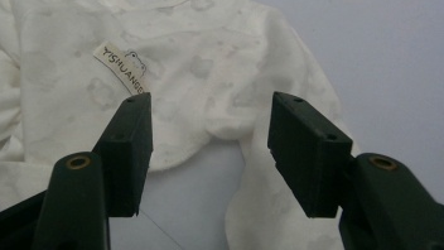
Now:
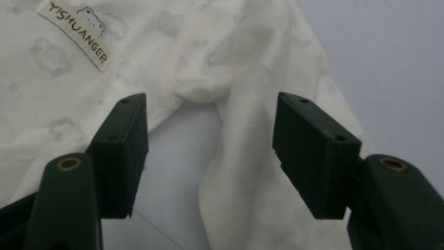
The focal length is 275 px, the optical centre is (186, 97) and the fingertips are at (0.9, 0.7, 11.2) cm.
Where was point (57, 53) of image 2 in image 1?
[107, 91]
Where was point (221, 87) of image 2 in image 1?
[245, 127]
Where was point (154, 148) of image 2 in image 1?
[185, 178]
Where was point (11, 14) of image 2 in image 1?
[74, 57]
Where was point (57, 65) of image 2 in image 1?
[106, 100]
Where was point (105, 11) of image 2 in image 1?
[146, 55]
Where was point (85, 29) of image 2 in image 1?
[130, 71]
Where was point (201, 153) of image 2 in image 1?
[226, 185]
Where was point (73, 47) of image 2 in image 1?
[120, 86]
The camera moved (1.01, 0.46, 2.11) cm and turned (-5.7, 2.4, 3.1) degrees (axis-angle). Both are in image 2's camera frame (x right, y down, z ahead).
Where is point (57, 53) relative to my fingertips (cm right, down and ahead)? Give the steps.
Same point in image 1: (107, 91)
Lens distortion: small
With the camera's turn undone = (107, 91) rotated by (5.7, -2.4, -3.1) degrees = (93, 68)
Parallax in x = 93 − 57 = 36 px
Pixels from centre = 93 − 186 = -93 px
Depth = (focal length × move right − pixels from centre × move ahead) / parallax = (275 × 1.01 − (-93) × 2.11) / 36 = (277.75 − (-196.23)) / 36 = 473.98 / 36 = 13.2 cm
Right of the camera = (x − centre x) × depth / focal length = (57 − 186) × 13.2 / 275 = -6.2 cm
Down from the camera = (y − centre y) × depth / focal length = (53 − 97) × 13.2 / 275 = -2.1 cm
Offset = (right, down, depth) − fingertips = (-6.2, -2.1, 13.2) − (0.9, 0.7, 11.2) = (-7.1, -2.8, 2.0) cm
Between the fingers? no
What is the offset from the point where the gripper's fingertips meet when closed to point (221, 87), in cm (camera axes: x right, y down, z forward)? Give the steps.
Same point in image 1: (245, 127)
Lens distortion: small
With the camera's turn undone = (245, 127) rotated by (5.7, -2.4, -3.1) degrees = (234, 97)
Parallax in x = 234 − 221 = 13 px
Pixels from centre = 234 − 186 = 48 px
Depth = (focal length × move right − pixels from centre × move ahead) / parallax = (275 × 1.01 − 48 × 2.11) / 13 = (277.75 − 101.28) / 13 = 176.47 / 13 = 13.6 cm
Right of the camera = (x − centre x) × depth / focal length = (221 − 186) × 13.6 / 275 = 1.7 cm
Down from the camera = (y − centre y) × depth / focal length = (87 − 97) × 13.6 / 275 = -0.5 cm
Offset = (right, down, depth) − fingertips = (1.7, -0.5, 13.6) − (0.9, 0.7, 11.2) = (0.8, -1.2, 2.4) cm
Between the fingers? no
